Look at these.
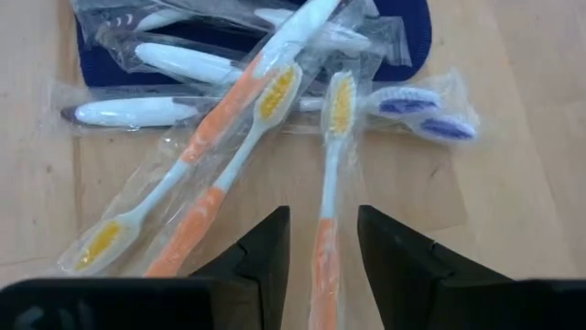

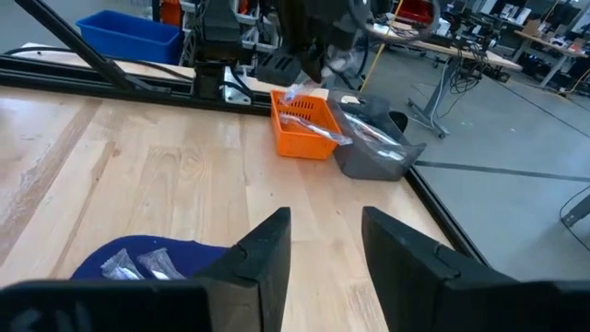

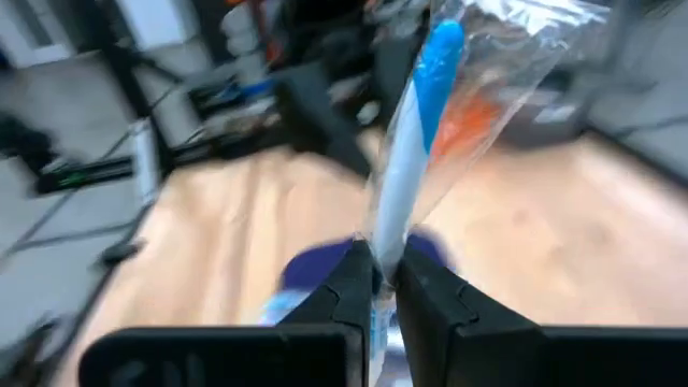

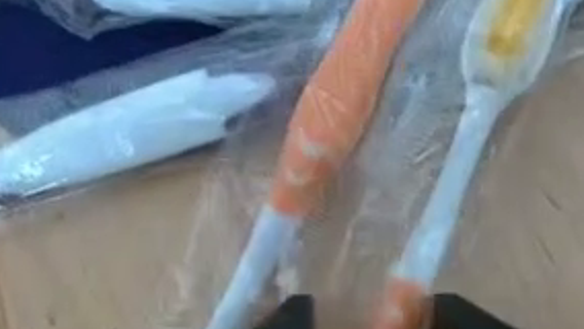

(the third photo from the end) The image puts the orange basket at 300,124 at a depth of 542 mm.
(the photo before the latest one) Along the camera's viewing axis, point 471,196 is 475 mm out.
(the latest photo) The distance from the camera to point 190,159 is 133 mm.
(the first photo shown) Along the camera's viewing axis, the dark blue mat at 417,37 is 164 mm out.
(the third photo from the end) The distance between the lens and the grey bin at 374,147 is 495 mm.
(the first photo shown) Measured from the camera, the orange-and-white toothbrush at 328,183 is 143 mm away.
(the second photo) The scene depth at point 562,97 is 5304 mm.
